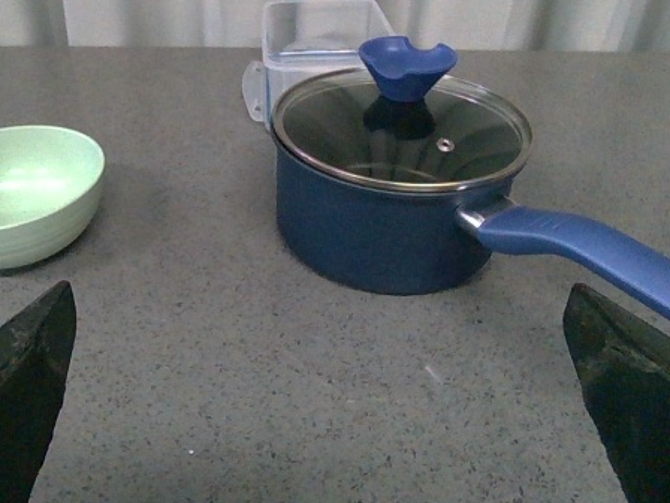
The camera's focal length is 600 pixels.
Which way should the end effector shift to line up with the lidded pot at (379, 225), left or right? My answer: right.
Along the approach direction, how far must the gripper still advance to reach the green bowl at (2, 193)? Close to 0.310 m.
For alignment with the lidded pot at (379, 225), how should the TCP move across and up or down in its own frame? It's 0.062 m to the right and 0.138 m down in the gripper's frame.
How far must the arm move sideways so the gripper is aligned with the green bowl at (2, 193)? 0.208 m to the left, roughly.
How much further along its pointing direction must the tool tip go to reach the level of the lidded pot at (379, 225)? Roughly 0.212 m.
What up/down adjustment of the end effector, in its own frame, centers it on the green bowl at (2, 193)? The gripper should go 0.181 m down.
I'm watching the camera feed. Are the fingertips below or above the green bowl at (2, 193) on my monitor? In the photo, the fingertips are below the green bowl at (2, 193).
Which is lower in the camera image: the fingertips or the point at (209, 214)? In the camera image, the fingertips appear lower than the point at (209, 214).
